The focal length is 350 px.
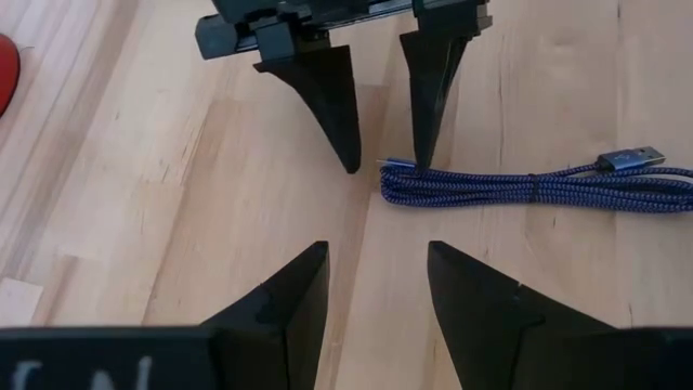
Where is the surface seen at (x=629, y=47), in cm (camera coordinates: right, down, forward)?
(17.9, -9.7, 22.2)

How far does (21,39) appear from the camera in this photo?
344 mm

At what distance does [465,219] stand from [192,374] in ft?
0.643

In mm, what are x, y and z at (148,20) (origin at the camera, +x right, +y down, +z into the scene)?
(-182, -162, 315)

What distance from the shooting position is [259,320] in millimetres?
61

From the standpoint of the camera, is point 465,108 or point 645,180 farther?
point 465,108

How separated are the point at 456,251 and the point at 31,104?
15.67 inches

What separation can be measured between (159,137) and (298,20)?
0.166m

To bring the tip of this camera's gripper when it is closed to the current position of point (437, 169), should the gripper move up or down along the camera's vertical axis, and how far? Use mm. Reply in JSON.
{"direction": "up", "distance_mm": 37}

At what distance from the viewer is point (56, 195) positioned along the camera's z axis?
0.280 m

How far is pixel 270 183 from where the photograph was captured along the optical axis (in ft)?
0.802

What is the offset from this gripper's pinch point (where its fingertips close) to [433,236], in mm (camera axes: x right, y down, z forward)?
(41, 4, 103)

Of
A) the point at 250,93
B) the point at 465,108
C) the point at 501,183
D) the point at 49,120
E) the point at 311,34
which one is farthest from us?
the point at 49,120

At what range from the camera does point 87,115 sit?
0.298 metres

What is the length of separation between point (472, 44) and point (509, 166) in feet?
0.305

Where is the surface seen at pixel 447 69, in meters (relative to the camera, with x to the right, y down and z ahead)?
(0.046, -0.060, 0.163)

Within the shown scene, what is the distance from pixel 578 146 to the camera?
21.1 centimetres

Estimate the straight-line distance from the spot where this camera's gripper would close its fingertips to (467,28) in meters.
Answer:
0.101

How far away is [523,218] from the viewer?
0.676 ft

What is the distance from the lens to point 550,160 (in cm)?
21.2

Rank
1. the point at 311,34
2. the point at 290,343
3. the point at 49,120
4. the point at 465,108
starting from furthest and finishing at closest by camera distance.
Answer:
1. the point at 49,120
2. the point at 465,108
3. the point at 311,34
4. the point at 290,343

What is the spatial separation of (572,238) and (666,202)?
0.161ft

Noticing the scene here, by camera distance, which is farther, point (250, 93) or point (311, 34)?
point (250, 93)

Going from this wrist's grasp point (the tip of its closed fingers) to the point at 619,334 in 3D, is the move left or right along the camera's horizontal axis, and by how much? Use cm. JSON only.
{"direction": "right", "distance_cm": 2.2}

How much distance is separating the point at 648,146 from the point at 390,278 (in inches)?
6.62

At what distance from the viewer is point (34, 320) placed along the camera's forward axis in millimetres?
252
